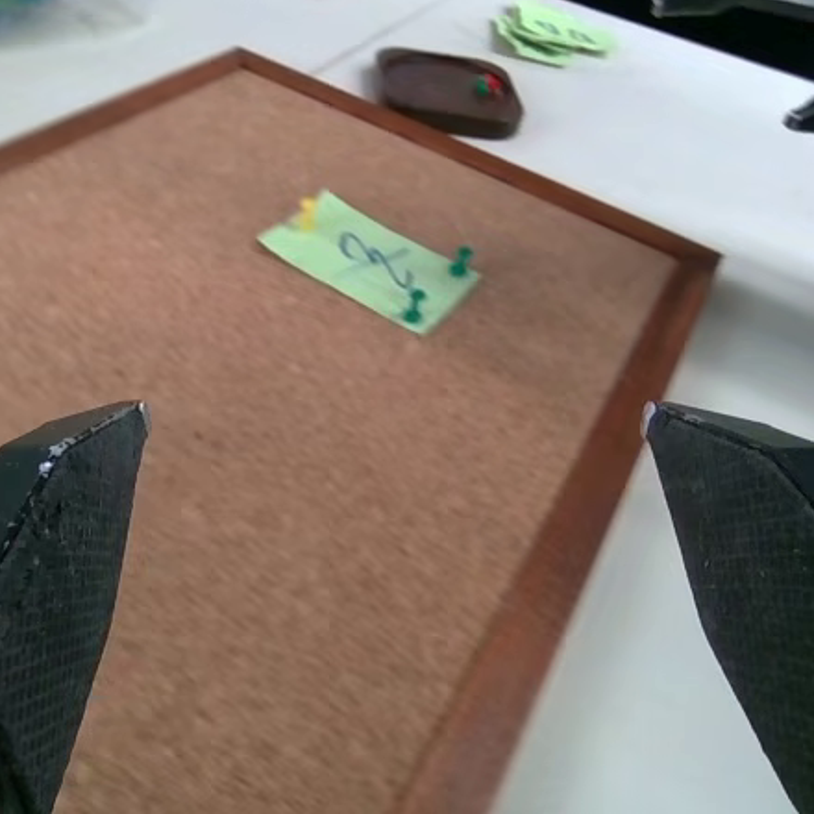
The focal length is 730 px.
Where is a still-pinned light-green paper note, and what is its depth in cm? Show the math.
Position in the image: (352, 254)
Edges: (291, 219), (454, 307)
Size in the image = √((454 - 291)² + (307 - 219)²) = 185 px
Actual size ≈ 8.1 cm
Distance from the camera = focal length × actual size / size in the image = 730 × 8.1 / 185 = 32.0 cm
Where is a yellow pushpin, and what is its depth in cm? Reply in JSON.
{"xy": [306, 222], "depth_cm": 31.5}
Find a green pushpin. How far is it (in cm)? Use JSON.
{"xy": [413, 315], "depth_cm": 28.0}
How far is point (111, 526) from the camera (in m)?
0.090
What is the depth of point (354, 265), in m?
0.300
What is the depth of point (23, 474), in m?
0.073
